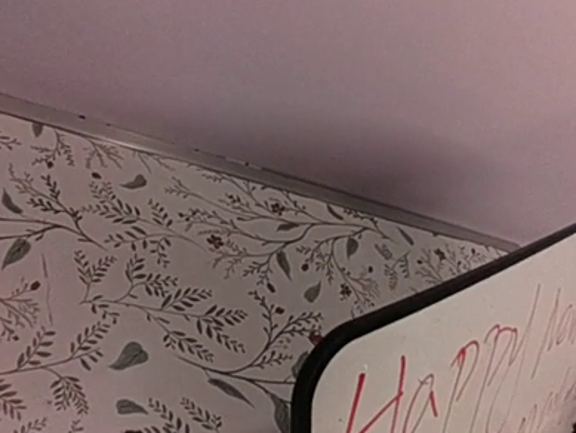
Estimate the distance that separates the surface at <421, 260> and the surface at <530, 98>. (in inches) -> approx. 9.3 inches
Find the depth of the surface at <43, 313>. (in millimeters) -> approx. 337 millimeters
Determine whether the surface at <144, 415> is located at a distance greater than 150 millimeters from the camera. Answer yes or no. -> yes
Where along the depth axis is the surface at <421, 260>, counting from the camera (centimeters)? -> approx. 60.3 centimeters
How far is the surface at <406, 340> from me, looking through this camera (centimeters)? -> approx. 19.0 centimeters
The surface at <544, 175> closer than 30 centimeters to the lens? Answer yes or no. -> no
